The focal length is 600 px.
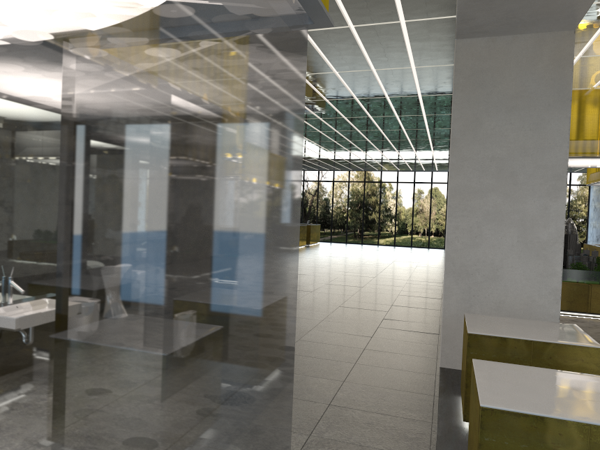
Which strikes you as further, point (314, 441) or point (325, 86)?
point (325, 86)

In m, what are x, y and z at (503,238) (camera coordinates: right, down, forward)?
(3.09, 0.21, 10.47)

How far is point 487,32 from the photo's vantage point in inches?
402

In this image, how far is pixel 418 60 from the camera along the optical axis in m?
14.1

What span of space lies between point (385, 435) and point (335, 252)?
3112 cm

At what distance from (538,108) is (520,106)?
244 millimetres

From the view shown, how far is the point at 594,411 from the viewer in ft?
15.8

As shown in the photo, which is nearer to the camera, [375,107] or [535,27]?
[535,27]

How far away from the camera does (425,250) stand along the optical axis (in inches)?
1806

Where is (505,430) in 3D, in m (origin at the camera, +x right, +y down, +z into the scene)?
(1.38, 1.44, 4.66)

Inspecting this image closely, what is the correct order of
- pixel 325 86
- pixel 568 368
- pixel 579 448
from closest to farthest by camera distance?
pixel 579 448, pixel 568 368, pixel 325 86

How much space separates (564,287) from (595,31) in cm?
797

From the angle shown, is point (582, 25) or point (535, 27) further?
point (582, 25)

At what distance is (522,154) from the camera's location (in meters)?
10.4

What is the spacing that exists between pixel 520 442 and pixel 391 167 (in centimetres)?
4241

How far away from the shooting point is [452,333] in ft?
34.9

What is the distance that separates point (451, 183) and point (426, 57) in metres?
4.40

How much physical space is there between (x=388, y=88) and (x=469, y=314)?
9.65 m

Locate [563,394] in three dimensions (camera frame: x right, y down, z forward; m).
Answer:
(1.94, 1.30, 5.19)

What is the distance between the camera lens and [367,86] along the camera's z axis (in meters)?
16.9

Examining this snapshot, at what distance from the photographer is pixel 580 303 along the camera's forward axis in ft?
59.1

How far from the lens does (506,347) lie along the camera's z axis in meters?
7.53

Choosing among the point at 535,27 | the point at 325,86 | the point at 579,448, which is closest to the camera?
the point at 579,448
